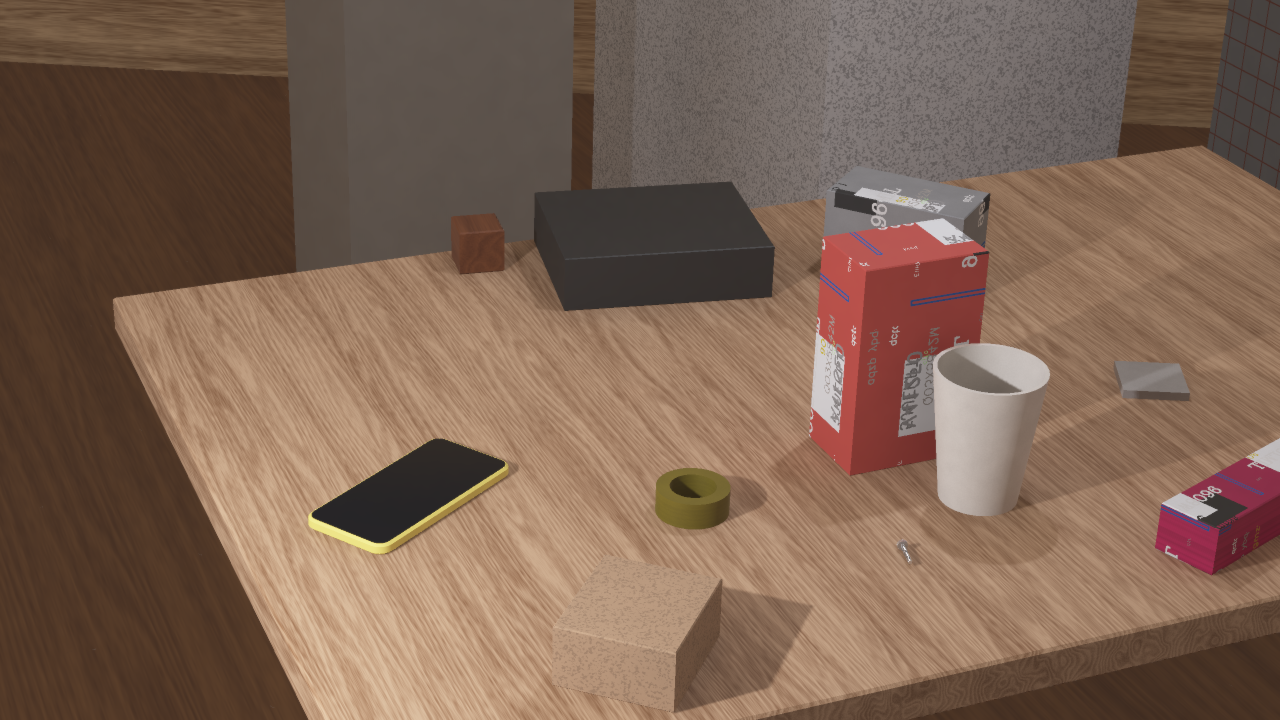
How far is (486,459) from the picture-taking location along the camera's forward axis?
159.3cm

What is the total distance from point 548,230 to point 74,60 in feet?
10.013

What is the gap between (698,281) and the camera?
1845 mm

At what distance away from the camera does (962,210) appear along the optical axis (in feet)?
6.016

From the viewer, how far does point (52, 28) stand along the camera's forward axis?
466.0cm

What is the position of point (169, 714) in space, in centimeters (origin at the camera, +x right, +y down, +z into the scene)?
(-55.1, 41.5, 268.3)

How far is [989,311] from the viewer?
185.5 cm

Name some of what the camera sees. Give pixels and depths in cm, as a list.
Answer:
- phone (408, 496): 154.4 cm

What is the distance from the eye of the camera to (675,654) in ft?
4.344

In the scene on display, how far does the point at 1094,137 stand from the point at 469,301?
177.1 cm

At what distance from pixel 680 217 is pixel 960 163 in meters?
1.496

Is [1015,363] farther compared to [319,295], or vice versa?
[319,295]

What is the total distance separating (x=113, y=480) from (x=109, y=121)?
141.9 centimetres

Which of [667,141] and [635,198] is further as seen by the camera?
[667,141]

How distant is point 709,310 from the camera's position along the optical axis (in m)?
1.841

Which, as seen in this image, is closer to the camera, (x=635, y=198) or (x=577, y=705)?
(x=577, y=705)

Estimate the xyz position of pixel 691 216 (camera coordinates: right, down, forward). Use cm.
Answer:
(4.3, -11.9, 189.6)

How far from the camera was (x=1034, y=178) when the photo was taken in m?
2.118
